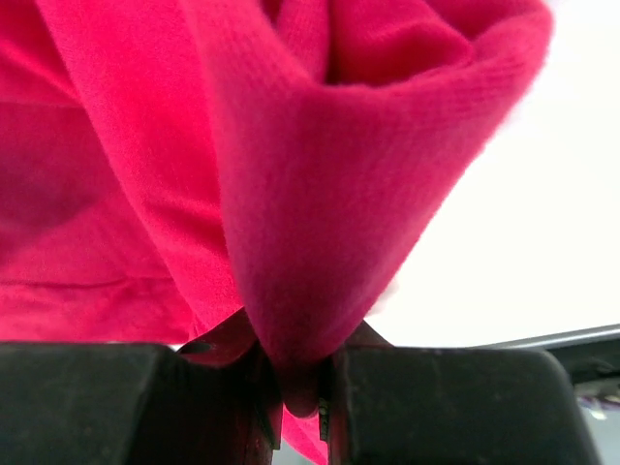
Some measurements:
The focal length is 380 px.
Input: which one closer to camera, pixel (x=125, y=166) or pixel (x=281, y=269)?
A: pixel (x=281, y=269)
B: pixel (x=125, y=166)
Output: A
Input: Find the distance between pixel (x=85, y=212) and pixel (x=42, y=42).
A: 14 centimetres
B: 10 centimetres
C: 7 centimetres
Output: C
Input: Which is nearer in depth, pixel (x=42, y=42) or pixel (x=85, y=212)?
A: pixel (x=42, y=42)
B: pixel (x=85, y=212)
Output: A
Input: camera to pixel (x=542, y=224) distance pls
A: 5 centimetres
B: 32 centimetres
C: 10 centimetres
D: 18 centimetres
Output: D
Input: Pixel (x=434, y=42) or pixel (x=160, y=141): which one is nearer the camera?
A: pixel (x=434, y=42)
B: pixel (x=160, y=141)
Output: A
